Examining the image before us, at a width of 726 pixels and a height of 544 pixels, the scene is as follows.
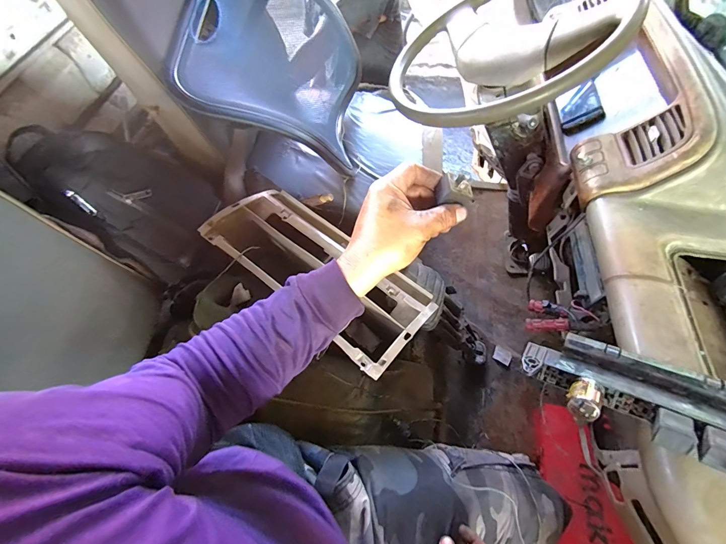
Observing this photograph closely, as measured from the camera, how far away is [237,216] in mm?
658

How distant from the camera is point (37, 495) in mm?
157

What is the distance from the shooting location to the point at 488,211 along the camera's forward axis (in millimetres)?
1232

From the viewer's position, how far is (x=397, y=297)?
605 mm

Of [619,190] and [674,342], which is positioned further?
[619,190]

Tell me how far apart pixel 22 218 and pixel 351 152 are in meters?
0.59

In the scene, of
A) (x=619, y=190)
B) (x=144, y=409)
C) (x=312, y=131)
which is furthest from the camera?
(x=312, y=131)

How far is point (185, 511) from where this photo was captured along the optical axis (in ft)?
0.70

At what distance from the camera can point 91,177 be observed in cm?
57.9

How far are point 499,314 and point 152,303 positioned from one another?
36.01 inches

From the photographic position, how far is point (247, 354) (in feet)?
1.15

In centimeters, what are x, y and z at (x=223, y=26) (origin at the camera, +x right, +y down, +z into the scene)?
(-26.4, -46.5, 66.9)

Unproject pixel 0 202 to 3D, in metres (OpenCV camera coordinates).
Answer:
(-0.457, -0.087, 0.447)

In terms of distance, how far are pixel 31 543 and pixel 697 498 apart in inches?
21.10

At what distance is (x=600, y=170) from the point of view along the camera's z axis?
566 mm

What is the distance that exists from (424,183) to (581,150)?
383 mm

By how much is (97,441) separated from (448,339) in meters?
0.84

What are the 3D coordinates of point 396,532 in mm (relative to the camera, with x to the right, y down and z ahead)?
(44, 339, 459)

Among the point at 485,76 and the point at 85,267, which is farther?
the point at 485,76

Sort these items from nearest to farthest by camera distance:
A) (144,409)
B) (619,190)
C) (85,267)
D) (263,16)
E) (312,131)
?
(144,409) < (85,267) < (619,190) < (312,131) < (263,16)

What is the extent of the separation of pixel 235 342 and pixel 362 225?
0.17 m

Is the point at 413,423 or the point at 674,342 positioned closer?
the point at 674,342

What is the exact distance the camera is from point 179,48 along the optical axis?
1.960ft
